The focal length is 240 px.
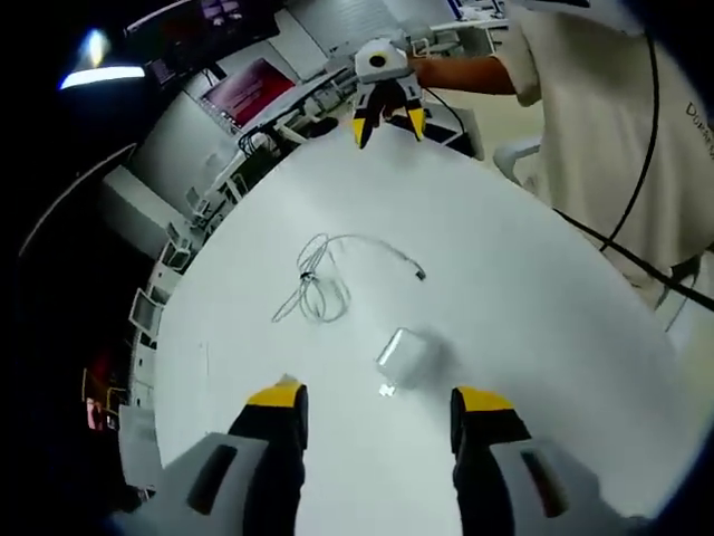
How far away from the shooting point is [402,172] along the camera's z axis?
0.318 meters

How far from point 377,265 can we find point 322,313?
0.279 ft

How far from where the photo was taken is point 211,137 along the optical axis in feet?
9.329

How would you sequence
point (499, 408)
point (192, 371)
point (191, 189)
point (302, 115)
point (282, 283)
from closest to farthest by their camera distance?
1. point (499, 408)
2. point (282, 283)
3. point (192, 371)
4. point (302, 115)
5. point (191, 189)

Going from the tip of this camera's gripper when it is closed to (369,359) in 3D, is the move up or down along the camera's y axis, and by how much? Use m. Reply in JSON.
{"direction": "down", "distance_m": 0.029}

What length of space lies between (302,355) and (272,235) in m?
0.268

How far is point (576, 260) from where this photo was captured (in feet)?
0.501

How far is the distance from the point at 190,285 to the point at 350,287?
0.708 meters

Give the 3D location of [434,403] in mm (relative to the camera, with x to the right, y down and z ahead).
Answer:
(49, 105, 167)

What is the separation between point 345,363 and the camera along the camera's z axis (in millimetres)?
225

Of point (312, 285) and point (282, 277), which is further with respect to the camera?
point (282, 277)

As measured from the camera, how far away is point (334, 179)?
0.405 m

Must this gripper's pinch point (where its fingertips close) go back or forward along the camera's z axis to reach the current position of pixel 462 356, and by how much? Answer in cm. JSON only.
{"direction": "forward", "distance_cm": 5.1}

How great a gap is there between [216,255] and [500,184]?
69.3 centimetres

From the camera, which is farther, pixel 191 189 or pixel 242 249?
pixel 191 189

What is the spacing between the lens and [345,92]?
3.126 meters

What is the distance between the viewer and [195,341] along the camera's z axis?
430 mm

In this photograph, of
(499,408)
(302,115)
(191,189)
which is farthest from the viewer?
(191,189)

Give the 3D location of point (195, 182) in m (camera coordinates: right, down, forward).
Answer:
(-3.322, -1.723, 3.189)

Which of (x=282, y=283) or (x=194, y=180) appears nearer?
(x=282, y=283)

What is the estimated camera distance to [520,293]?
6.79 inches

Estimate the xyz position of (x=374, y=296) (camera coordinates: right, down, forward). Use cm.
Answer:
(0.0, 2.2, 24.5)

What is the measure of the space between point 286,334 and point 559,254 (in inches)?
12.65

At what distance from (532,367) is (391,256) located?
0.182 metres

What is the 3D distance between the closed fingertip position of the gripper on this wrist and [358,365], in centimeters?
10.0

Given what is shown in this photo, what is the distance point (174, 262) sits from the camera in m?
2.254

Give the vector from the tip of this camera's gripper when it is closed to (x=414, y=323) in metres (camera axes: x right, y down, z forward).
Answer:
(0.039, -0.007, 0.085)
